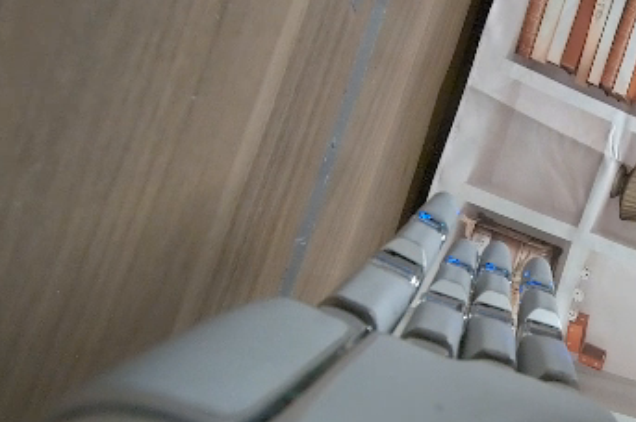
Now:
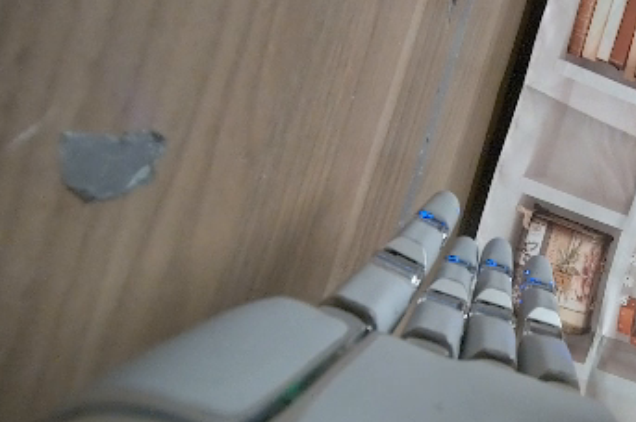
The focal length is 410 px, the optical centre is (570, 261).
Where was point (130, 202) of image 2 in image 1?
out of view
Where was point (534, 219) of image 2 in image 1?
[478, 229]
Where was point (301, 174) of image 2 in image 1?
[101, 195]
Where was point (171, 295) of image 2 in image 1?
out of view
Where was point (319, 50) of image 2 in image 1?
[116, 37]
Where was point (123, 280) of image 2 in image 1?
out of view
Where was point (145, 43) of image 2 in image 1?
out of view
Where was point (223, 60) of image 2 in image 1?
out of view
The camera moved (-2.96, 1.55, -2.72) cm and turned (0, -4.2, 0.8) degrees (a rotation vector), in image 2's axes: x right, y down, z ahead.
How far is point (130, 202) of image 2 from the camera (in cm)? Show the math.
Match in image 1: out of view, so can't triangulate
Depth by eye ≈ 10.3 cm
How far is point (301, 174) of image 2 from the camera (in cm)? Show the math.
Match in image 1: (101, 195)
Lens distortion: small, but non-square pixels can throw off triangulation
Depth by eye ≈ 17.0 cm
